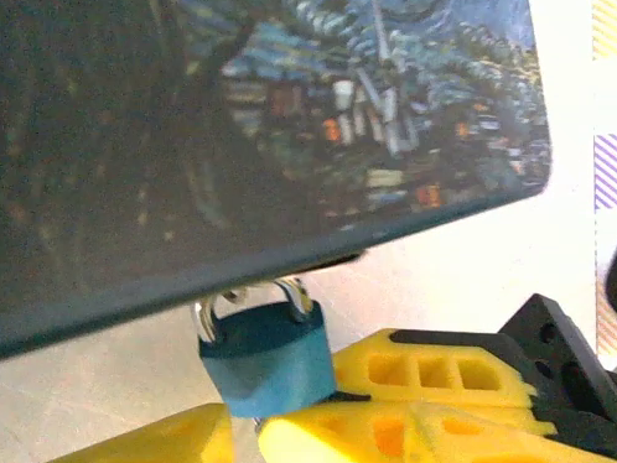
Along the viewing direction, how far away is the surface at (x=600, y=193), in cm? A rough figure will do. Its depth is about 57 cm.
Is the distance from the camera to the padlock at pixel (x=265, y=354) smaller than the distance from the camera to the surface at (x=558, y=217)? Yes.
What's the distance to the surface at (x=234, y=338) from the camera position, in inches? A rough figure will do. Looks like 4 in.
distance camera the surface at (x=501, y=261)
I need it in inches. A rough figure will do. 12 in, roughly.
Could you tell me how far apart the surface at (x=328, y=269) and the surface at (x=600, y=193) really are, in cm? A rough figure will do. That's roughly 52 cm.
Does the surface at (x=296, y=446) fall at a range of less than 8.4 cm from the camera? No.
